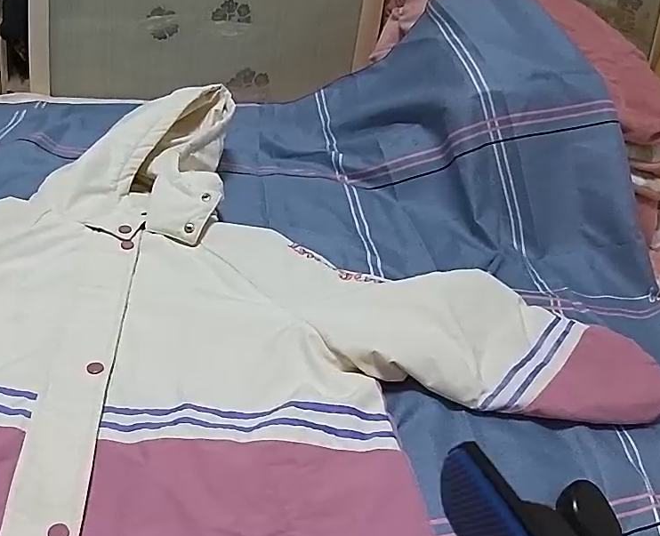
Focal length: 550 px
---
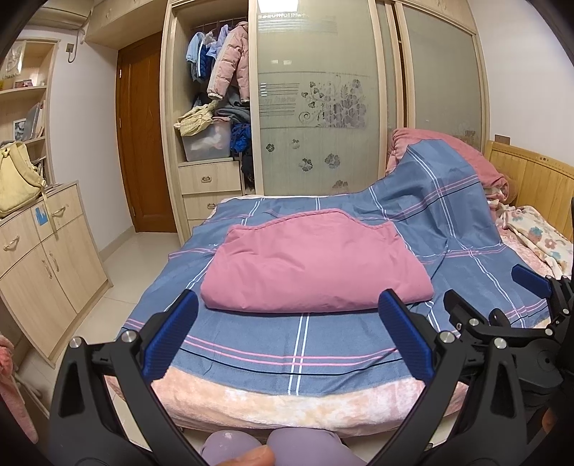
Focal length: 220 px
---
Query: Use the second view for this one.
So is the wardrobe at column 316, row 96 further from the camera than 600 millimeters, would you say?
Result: yes
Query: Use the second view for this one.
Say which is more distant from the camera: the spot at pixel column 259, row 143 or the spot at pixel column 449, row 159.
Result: spot at pixel column 259, row 143
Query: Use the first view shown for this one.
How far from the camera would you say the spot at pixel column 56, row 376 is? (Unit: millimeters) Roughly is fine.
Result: 410
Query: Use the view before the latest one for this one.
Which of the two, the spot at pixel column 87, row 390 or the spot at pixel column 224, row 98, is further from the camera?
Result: spot at pixel column 224, row 98
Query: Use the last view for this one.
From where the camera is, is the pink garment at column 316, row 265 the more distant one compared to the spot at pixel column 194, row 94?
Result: no
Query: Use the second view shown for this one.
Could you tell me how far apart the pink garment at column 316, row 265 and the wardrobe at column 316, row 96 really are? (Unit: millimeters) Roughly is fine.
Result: 1079
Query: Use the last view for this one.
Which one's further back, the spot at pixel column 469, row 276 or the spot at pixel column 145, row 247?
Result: spot at pixel column 145, row 247
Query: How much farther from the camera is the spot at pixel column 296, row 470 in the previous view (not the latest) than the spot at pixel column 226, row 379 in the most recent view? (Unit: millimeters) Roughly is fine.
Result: 90
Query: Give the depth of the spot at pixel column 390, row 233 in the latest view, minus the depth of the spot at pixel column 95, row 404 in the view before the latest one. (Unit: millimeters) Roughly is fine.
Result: 228
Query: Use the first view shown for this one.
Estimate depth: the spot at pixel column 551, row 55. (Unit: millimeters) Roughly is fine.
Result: 848
